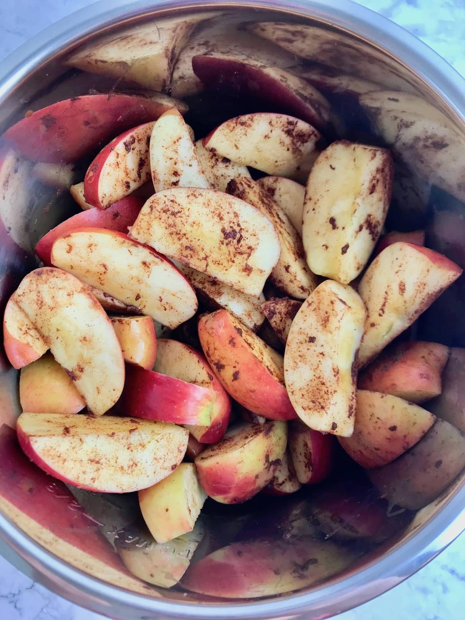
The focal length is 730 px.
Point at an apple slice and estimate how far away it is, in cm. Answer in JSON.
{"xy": [102, 450], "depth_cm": 31.2}
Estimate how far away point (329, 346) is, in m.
0.33
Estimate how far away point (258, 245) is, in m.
0.34
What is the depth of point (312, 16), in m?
0.30
